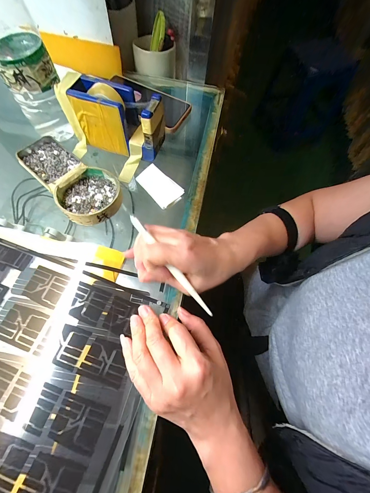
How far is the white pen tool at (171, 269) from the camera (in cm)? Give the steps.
Edge pixels: (129, 215), (212, 316)
Real span parallel to the image plane ≈ 14.1 cm
Span in the image = √((212 − 129)² + (316 − 215)²) = 131 px
Focal length ≈ 220 px
Depth = focal length × real span ÷ span in the image = 220 × 14.1 ÷ 131 = 23.7 cm
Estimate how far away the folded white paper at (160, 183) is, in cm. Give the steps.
Edge pixels: (144, 169), (175, 202)
Real span parallel to the image plane ≈ 6.7 cm
Span in the image = √((175 − 144)² + (202 − 169)²) = 45 px
Depth = focal length × real span ÷ span in the image = 220 × 6.7 ÷ 45 = 32.8 cm
